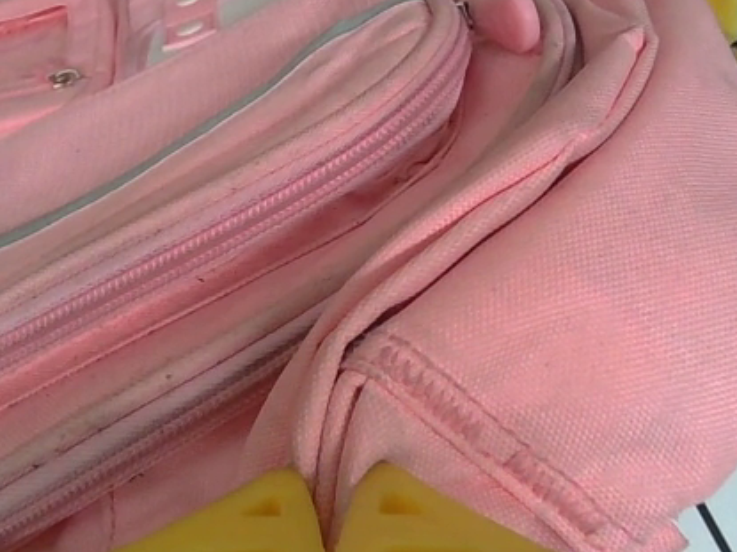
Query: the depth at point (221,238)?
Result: 0.177 m.
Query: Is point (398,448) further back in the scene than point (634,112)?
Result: No.
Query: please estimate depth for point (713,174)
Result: 0.125 m.
